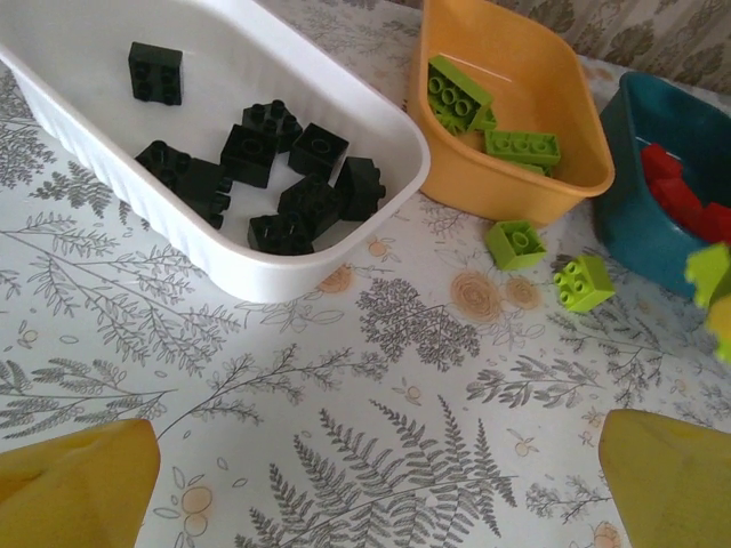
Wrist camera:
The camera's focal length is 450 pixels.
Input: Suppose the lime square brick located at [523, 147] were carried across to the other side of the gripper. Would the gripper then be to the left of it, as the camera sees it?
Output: No.
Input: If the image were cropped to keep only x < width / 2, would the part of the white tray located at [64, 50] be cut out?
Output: No.
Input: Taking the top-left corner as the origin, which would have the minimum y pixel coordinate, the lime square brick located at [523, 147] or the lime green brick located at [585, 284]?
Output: The lime square brick.
